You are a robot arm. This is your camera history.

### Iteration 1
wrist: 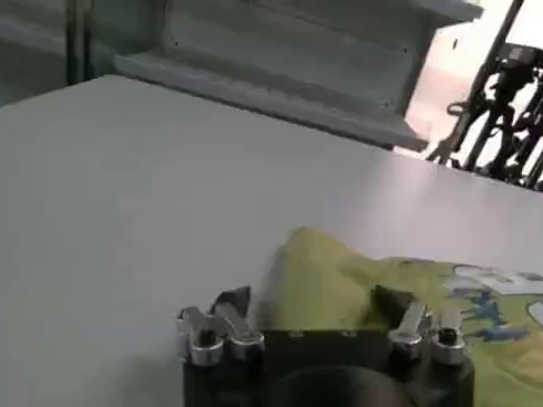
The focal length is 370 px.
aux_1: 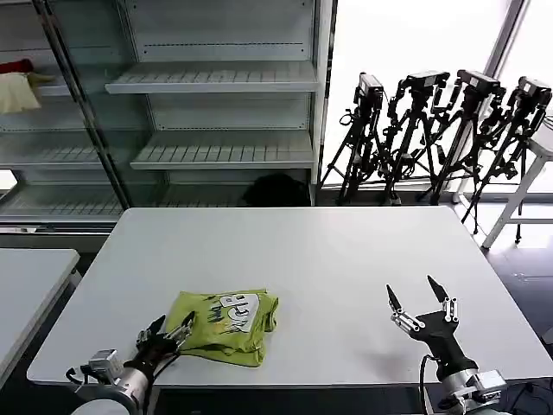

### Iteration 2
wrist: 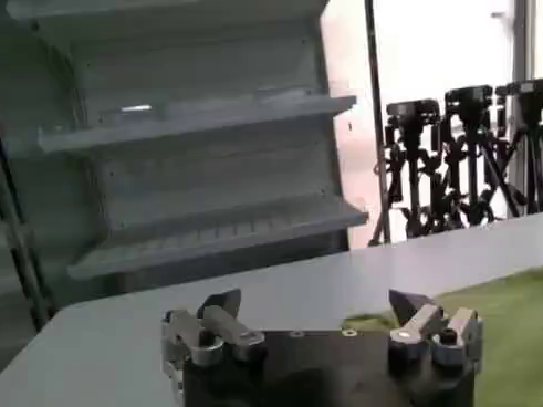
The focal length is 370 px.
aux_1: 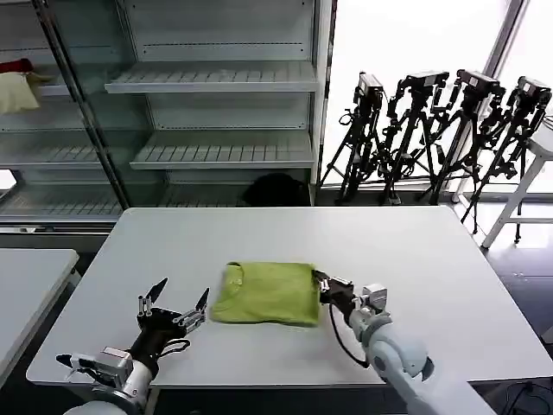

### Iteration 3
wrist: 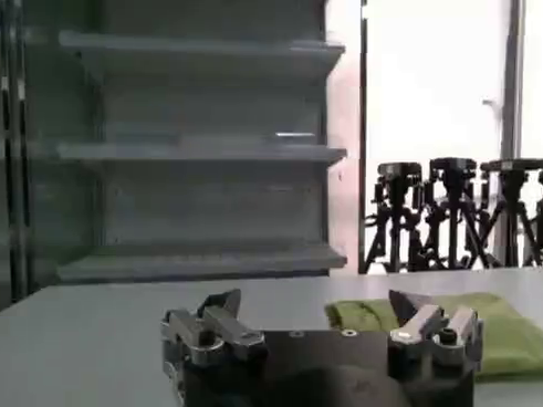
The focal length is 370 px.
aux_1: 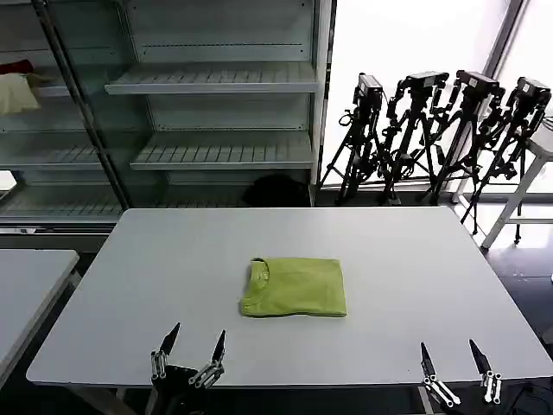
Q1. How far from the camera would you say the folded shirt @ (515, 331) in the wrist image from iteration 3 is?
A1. 40.4 centimetres

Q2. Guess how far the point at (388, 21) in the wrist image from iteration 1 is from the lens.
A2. 123.4 centimetres

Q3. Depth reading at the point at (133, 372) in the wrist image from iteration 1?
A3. 16.9 centimetres

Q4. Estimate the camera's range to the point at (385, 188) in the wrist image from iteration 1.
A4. 45.7 centimetres

